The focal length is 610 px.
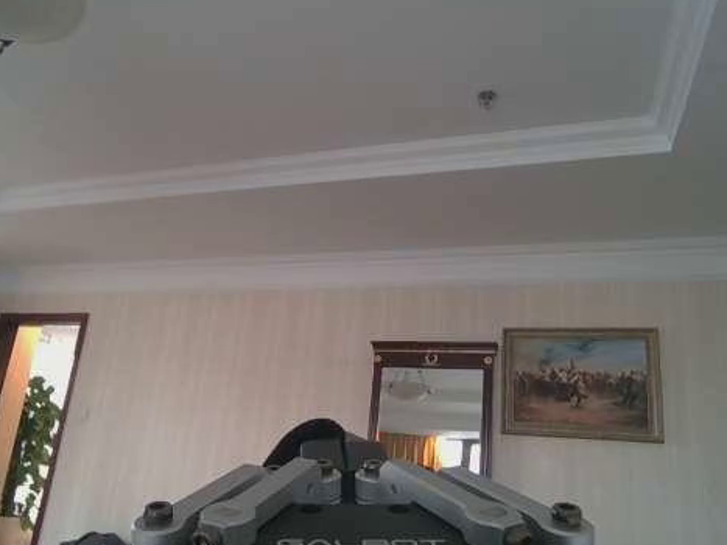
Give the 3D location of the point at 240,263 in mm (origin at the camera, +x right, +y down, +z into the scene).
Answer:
(-875, -59, 4287)

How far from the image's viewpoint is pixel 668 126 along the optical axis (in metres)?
2.636

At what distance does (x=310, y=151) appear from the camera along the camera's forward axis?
3.118m

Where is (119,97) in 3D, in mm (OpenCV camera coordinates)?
(-1133, -813, 2785)

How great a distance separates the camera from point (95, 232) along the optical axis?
13.195 feet

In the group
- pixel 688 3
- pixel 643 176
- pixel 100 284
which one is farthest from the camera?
pixel 100 284

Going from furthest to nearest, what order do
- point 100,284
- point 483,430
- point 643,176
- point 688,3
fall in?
point 100,284
point 483,430
point 643,176
point 688,3

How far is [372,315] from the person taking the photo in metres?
3.877

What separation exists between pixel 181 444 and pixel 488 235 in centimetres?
237.2

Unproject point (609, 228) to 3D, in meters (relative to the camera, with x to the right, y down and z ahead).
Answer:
(1.313, -0.233, 3.411)

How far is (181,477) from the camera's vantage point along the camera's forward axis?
383.0cm

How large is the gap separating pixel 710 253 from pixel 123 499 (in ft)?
12.648

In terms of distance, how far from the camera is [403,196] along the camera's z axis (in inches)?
127.87

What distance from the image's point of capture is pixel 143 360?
4.234 meters

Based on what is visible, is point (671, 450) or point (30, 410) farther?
point (30, 410)

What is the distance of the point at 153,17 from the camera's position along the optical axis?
7.582 feet

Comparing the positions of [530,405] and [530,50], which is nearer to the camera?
[530,50]

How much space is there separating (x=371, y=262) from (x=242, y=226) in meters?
0.860

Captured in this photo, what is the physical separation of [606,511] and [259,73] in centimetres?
269.4

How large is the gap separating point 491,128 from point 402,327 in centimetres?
140.5

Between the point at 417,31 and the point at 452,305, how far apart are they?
6.000 feet

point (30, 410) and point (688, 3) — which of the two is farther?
point (30, 410)

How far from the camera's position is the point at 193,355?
4.139 meters
